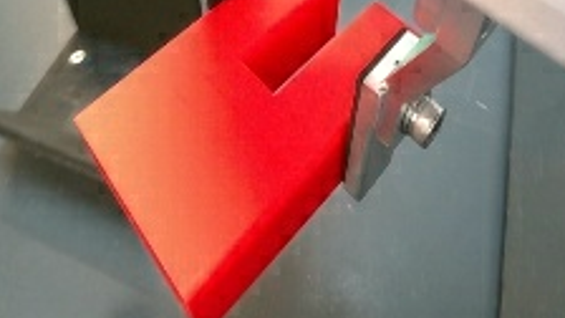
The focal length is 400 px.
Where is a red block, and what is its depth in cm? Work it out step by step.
Location: (223, 145)
Endpoints: (137, 228), (398, 21)
Span in pixels = sqrt((398 - 137)^2 + (228 - 21)^2) = 333 px
Actual span ≈ 10.5 cm
Distance from the camera = focal length * actual span / span in pixels = 400 * 10.5 / 333 = 12.6 cm
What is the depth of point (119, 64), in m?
0.295
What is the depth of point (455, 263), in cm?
22.5
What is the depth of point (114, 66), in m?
0.295
